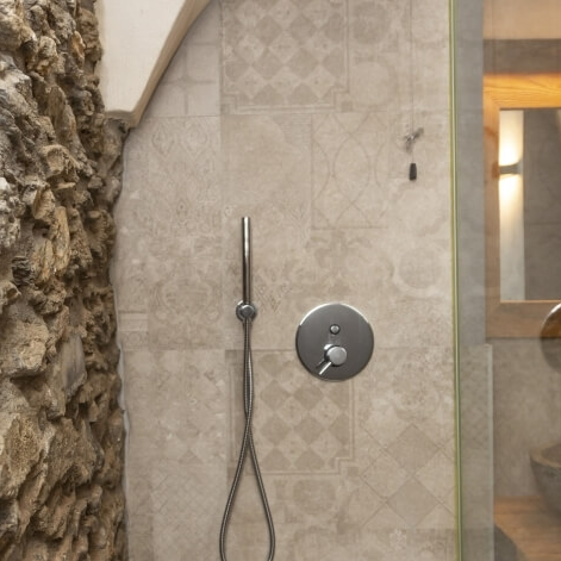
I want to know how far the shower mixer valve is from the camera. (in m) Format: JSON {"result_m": 2.2}
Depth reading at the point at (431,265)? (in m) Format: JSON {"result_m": 2.2}
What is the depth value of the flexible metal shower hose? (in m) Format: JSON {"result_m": 2.2}
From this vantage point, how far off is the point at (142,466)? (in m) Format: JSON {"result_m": 2.2}
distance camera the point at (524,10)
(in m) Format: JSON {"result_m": 1.7}
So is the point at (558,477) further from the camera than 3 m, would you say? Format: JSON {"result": false}
